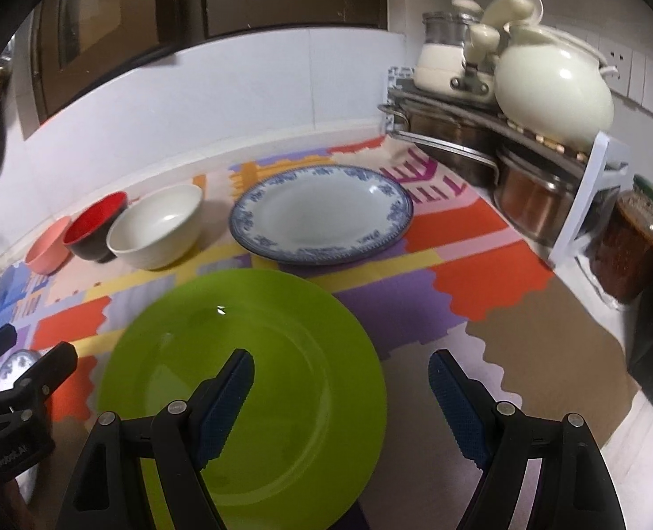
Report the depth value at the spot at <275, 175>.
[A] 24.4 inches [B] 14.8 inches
[B] 14.8 inches
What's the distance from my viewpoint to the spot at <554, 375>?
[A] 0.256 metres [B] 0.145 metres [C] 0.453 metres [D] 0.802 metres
[B] 0.145 metres
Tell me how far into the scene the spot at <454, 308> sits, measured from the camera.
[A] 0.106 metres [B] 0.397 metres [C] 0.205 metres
[C] 0.205 metres
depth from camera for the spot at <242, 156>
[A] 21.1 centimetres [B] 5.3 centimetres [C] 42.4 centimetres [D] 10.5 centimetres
[C] 42.4 centimetres
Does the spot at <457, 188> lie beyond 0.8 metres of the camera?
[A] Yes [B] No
[B] No
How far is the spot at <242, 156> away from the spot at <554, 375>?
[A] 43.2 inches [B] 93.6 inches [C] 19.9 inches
[C] 19.9 inches
